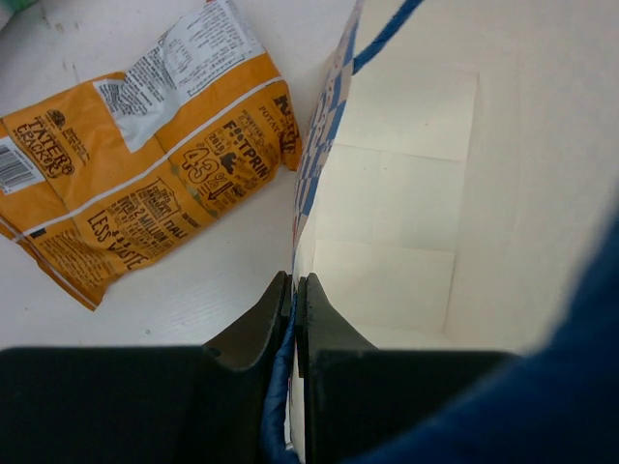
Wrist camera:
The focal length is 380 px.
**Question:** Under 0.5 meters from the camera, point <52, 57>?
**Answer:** yep

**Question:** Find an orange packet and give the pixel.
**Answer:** <136, 185>

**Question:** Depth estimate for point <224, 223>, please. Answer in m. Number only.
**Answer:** 0.37

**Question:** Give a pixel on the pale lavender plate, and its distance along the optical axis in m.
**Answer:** no pale lavender plate visible

